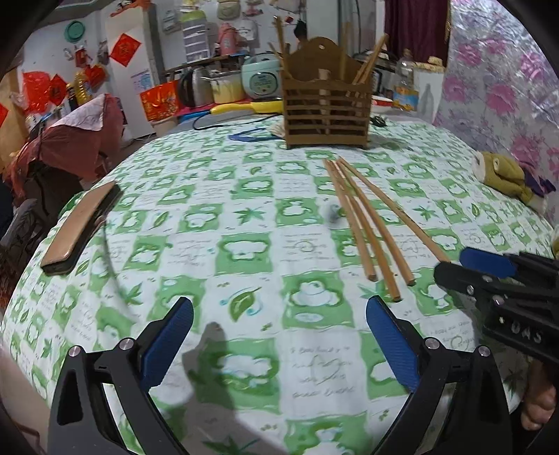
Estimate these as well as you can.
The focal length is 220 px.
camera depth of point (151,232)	190 millimeters
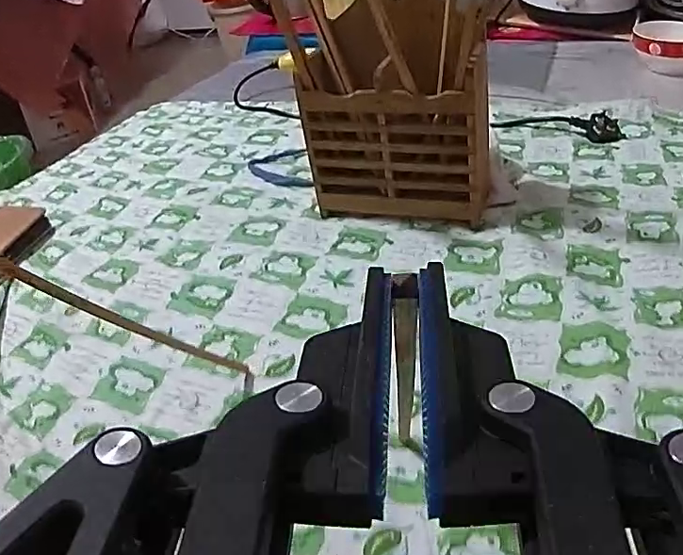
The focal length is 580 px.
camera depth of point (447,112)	410 millimeters
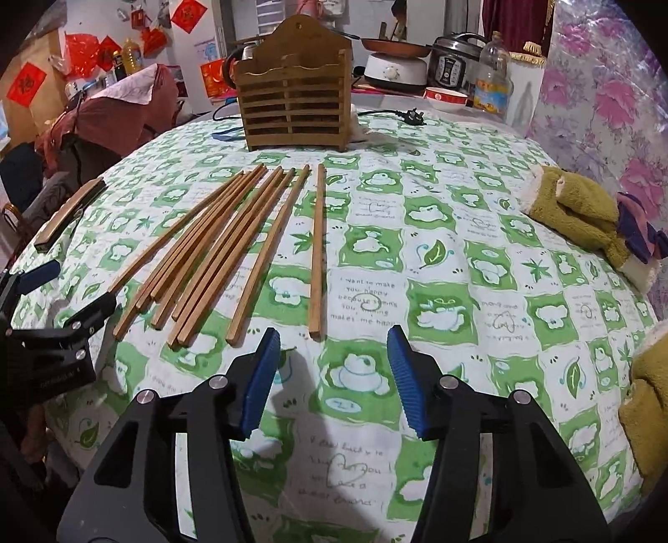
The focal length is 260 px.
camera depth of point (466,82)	605 millimeters
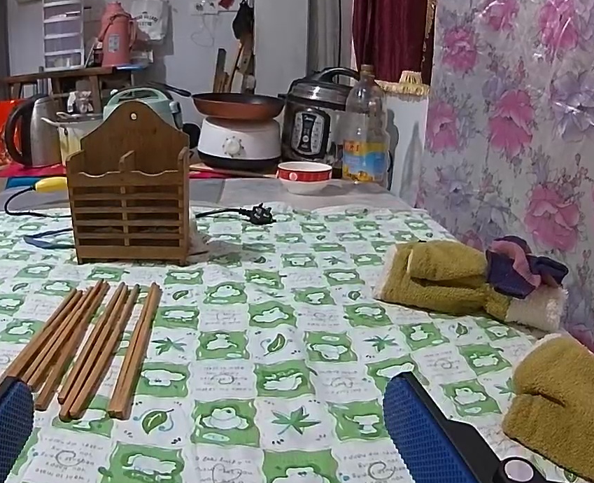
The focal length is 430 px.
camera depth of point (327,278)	499 millimeters
